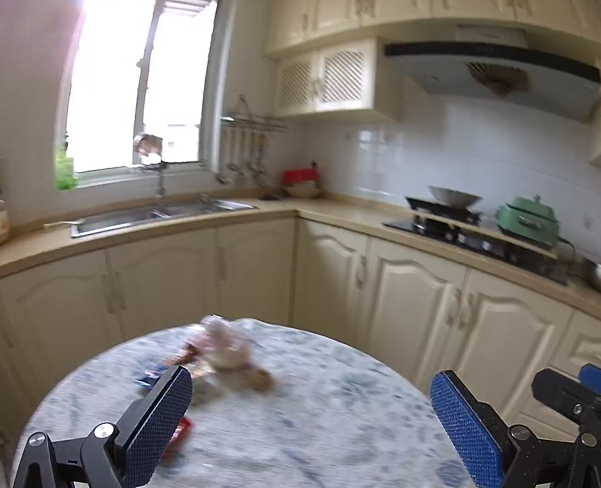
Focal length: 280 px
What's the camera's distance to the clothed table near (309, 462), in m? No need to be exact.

0.24 metres.

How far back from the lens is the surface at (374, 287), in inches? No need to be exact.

46 inches.

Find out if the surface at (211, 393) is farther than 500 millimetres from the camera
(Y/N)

N.

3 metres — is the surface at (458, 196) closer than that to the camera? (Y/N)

Y.

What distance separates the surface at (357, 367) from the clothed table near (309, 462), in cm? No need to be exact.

18 centimetres.

